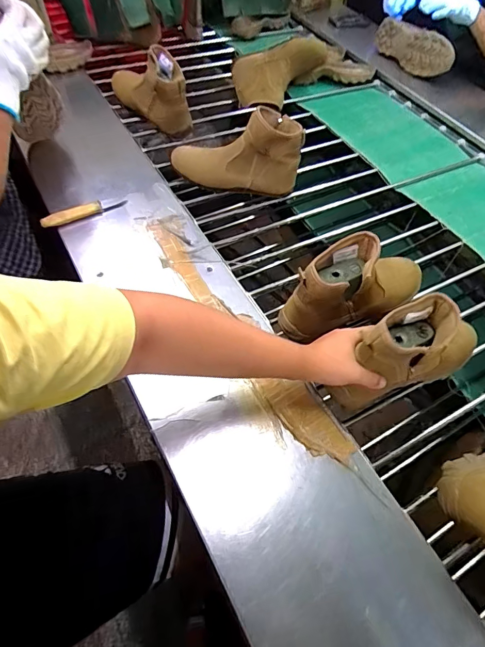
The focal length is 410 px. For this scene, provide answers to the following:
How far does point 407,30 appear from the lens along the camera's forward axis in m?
1.239

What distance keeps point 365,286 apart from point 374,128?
69.6 cm

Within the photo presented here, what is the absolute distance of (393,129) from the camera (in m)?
1.097

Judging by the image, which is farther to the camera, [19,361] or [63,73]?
[63,73]

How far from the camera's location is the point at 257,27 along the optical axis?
1.360 m

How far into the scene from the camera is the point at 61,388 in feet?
1.086

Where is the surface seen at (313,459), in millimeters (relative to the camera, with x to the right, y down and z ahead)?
(97, 184, 551)

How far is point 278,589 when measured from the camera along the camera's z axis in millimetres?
461

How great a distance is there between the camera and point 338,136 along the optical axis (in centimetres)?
107.4

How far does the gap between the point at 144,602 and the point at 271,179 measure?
1.013m

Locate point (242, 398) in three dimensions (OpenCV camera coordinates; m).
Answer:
(0.000, 0.110, 0.601)

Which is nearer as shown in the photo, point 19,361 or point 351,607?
point 19,361

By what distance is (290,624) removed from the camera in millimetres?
444

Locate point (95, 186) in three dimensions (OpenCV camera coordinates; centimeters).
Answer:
(-31.7, -29.5, 87.9)

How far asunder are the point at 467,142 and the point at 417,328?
31.66 inches

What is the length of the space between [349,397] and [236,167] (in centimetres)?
53.7

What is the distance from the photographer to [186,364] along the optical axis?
0.459 m

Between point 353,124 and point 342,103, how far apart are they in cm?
10.6

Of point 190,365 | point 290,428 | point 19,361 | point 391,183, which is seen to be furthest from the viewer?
point 391,183

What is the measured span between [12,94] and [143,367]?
0.578 meters

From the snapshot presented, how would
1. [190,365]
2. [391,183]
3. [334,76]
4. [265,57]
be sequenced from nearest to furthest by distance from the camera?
1. [190,365]
2. [391,183]
3. [265,57]
4. [334,76]

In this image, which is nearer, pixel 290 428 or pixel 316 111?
pixel 290 428

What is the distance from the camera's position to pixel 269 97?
3.706 ft
